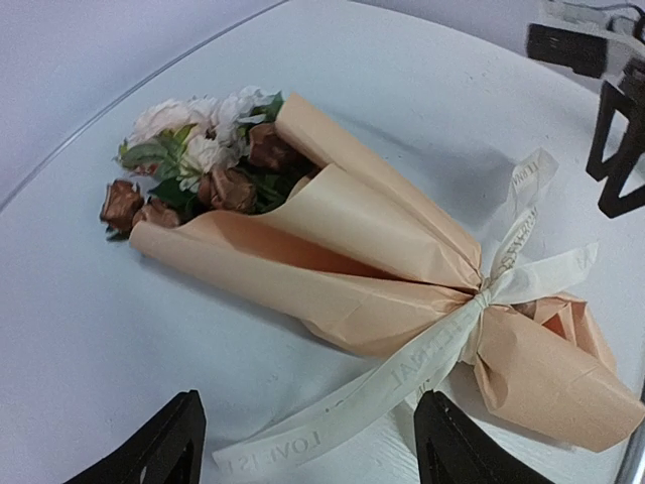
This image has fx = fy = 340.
Is the cream lettered ribbon located at (403,373) more in the foreground than the flowers located at (202,161)? yes
From the camera, how far is the spot at (181,350) in centimetres? A rough figure will do. Number only. 23
Answer this for the image: the spot at (86,236) closer to the camera than the spot at (267,270)? no
i need the depth for the spot at (443,40)
I need it in centimetres. A rough figure will do. Number only. 46
Is the spot at (156,311) nearer the camera than the spot at (397,401), or is it the reverse? spot at (397,401)
I need to know if the spot at (303,246) is closer than 10 cm to the camera. no
